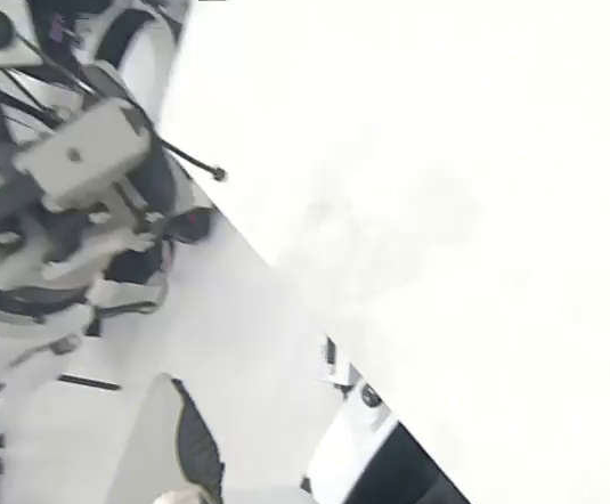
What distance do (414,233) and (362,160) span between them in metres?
0.08

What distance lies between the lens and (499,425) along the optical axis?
0.904 ft

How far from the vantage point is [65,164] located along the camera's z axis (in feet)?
0.81

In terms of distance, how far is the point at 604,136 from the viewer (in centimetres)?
24.7

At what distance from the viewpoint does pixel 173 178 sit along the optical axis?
26.3 cm

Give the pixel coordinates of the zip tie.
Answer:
[190,159]

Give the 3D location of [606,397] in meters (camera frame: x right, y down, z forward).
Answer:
(0.151, 0.073, 0.223)

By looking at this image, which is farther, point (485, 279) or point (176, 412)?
point (485, 279)

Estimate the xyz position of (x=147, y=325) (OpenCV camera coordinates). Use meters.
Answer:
(-0.604, 0.334, 2.476)

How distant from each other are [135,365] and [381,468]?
1970 millimetres

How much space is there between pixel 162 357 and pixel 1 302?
6.837ft

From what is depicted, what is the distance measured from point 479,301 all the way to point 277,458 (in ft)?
4.96

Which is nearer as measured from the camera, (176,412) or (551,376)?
(176,412)

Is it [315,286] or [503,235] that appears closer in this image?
[503,235]

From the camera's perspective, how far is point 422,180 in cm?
36.0

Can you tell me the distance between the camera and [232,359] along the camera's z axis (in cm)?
192.9

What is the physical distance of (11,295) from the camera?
0.34 m

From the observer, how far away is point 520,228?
28.6 cm
